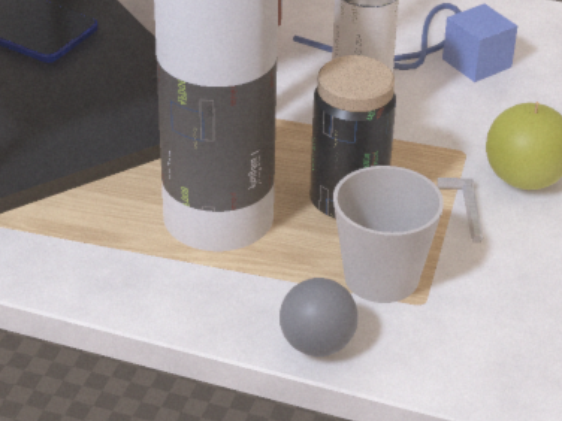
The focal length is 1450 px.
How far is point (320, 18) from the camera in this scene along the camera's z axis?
55.46 inches

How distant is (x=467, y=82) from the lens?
1.330m

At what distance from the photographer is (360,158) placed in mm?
1124

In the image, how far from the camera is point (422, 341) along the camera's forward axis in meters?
1.066

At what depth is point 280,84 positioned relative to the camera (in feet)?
4.332

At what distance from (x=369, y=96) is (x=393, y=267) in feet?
0.433

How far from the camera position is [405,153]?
4.082 ft

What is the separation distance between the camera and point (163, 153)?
3.649 feet

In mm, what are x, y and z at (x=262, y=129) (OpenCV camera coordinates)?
(-14, -60, 1085)

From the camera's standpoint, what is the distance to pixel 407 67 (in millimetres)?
1340

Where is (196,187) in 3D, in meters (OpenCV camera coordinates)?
(-0.063, -0.017, 1.103)

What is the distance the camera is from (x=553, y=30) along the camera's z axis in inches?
55.27

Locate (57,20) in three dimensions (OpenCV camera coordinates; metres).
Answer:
(-0.203, -0.174, 1.349)
